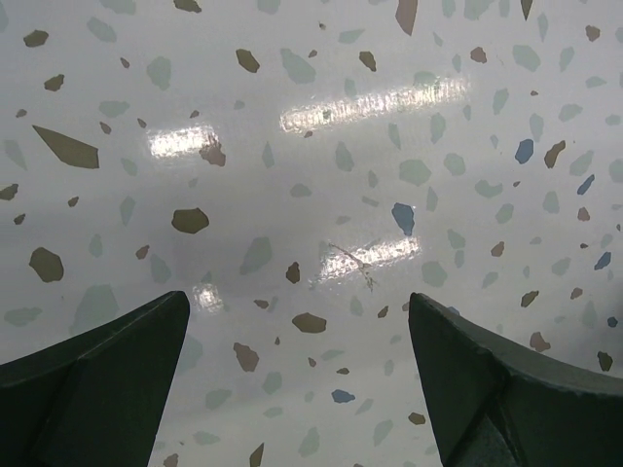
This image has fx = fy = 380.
Quick check: how far is the spot at pixel (416,43) from the spot at pixel (361,329) (cm)? No need to be exact. Just the number.
17

Quick check: how far is the spot at pixel (37,322) from the spot at pixel (568,388) (cm)? No need to be exact. Just the number.
24

Quick check: how far is the spot at pixel (500,32) from the spot at pixel (494,402) (cm)? No need to be exact. Just the number.
22

the spot at pixel (568,388) vs the spot at pixel (574,78), which is further away
spot at pixel (574,78)

Along the viewing direction, how far away is the spot at pixel (416,43) (cm)? No need to be exact. Just the number.
21

Camera-to-spot at pixel (500,32) range (cm)? No need to be exact. Just the number.
22

